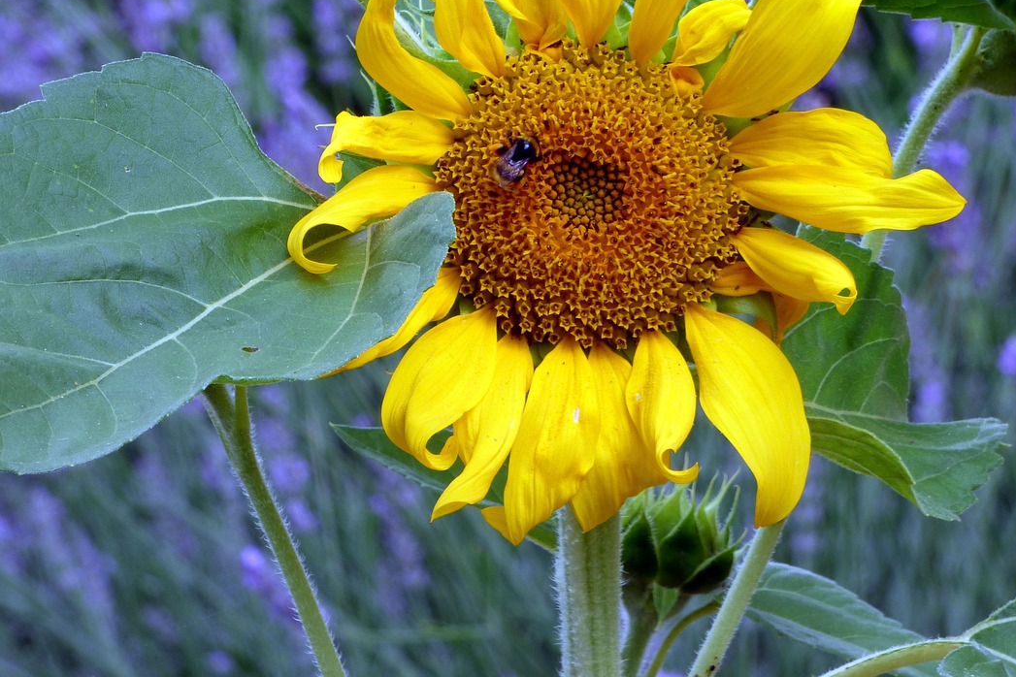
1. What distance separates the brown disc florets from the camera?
54.1 centimetres
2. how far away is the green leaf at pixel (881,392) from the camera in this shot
53.7 centimetres
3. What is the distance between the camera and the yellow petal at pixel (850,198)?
49.9 centimetres
